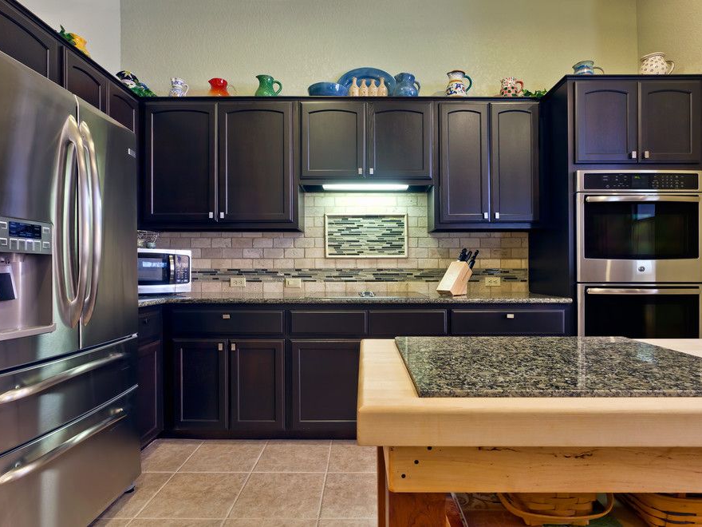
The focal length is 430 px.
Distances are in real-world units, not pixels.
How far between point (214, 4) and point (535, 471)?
3.77 m

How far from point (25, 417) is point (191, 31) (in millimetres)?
3046

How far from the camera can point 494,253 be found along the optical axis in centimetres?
336

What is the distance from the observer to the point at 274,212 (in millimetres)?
2948

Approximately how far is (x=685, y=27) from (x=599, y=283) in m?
1.78

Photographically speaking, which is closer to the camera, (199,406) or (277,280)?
(199,406)

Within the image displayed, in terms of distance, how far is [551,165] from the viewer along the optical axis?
2.97 metres

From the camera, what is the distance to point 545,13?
11.1ft

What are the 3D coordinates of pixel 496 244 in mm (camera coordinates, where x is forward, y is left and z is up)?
(3356, -1116, 145)

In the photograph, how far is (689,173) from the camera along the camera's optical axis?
268 cm

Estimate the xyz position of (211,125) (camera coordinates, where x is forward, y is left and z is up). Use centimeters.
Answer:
(293, 96, 95)

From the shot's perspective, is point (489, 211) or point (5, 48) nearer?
point (5, 48)

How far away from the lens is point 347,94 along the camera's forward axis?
317 centimetres

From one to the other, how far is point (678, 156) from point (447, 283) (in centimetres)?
158

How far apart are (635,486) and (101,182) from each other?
6.25 feet

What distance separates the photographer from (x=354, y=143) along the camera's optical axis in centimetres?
296

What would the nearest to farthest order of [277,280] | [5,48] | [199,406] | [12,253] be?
[12,253]
[5,48]
[199,406]
[277,280]

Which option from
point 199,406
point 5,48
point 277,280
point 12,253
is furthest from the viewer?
point 277,280

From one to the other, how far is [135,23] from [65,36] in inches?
44.9

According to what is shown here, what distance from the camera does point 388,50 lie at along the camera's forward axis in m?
3.37

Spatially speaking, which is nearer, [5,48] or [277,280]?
[5,48]

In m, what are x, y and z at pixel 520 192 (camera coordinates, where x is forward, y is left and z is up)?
(3.01, -1.16, 0.49)

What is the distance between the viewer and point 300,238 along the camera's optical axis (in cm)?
331
